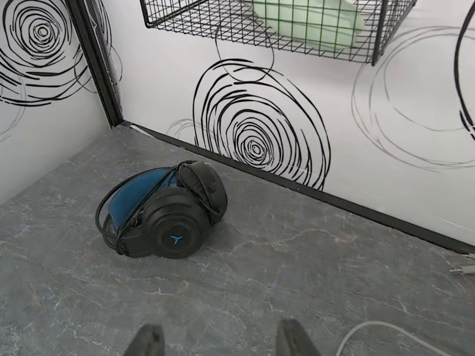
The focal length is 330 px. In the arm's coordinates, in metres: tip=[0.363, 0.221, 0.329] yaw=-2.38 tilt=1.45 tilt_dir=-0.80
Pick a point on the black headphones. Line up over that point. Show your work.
Black headphones: pixel (168, 202)
Spot straight below the gripper: below the picture
Gap right in the picture ≈ -0.090 m
Gap up in the picture ≈ 0.295 m
Picture right, in the arm's axes = (cos(yaw), sin(yaw)) = (cos(-2.38), sin(-2.38)) = (-0.724, -0.690)
Picture up, in the arm's axes = (-sin(yaw), cos(yaw)) = (0.690, -0.724)
Move = gap right × picture right + gap up × picture up = -0.090 × (-0.724, -0.690) + 0.295 × (0.690, -0.724) = (0.269, -0.151) m
Target = tip + move = (0.363, 0.221) + (0.269, -0.151) = (0.632, 0.070) m
Length of the move = √(0.269² + (-0.151)²) = 0.308 m
Lined up to begin with (within 0.02 m)? 0.308 ≥ 0.02, so no
